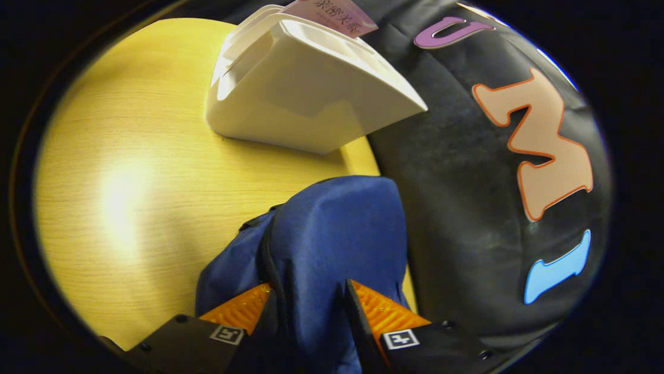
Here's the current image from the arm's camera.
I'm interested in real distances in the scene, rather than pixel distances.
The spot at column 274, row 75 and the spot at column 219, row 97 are 6.7 cm apart.
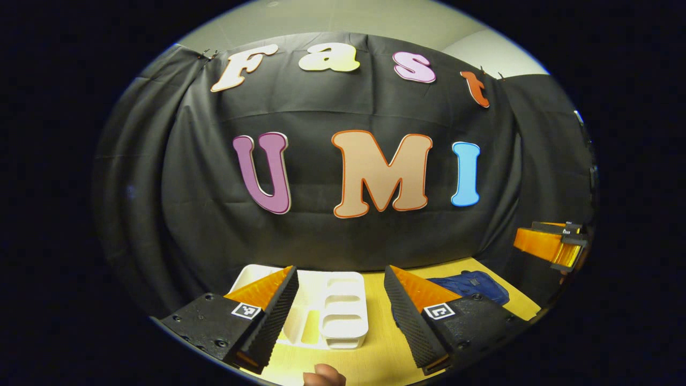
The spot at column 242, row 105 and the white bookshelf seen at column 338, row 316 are 80.2 cm apart.
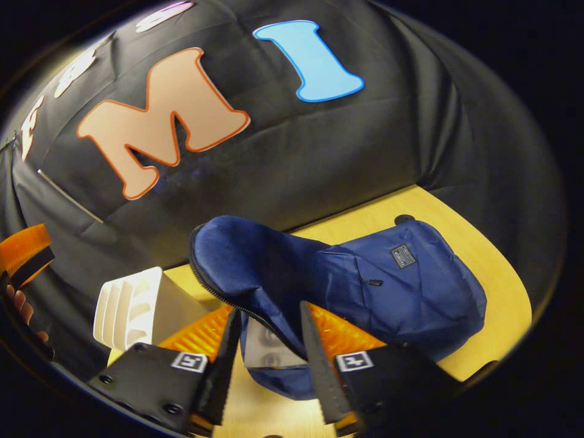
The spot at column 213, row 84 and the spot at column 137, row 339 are 54.2 cm apart.
